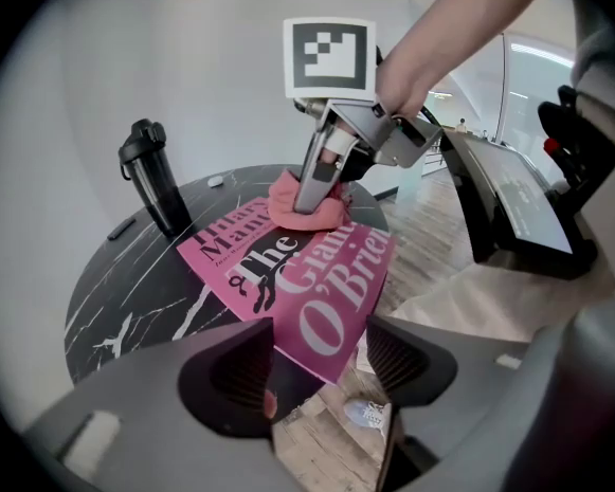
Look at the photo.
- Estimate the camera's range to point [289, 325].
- 11.1 centimeters.
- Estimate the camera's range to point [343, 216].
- 19.1 centimeters.
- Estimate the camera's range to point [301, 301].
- 12.5 centimeters.
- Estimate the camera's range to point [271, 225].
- 20.9 centimeters.
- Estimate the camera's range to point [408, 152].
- 12.7 centimeters.
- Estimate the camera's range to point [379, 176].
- 155.5 centimeters.
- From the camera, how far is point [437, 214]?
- 149.7 centimeters.
